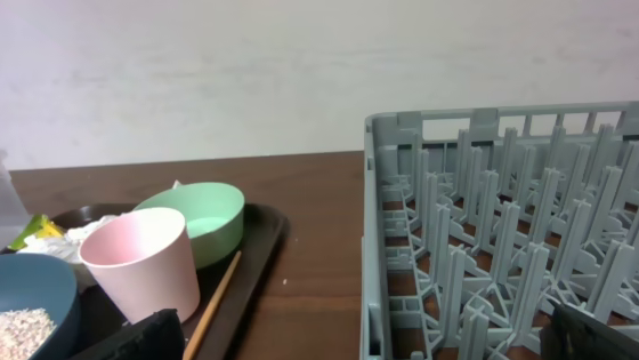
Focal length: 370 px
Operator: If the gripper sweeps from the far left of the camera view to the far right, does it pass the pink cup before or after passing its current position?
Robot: before
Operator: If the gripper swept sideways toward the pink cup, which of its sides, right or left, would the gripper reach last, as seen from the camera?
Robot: left
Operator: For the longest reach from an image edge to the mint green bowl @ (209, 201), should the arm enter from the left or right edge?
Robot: right
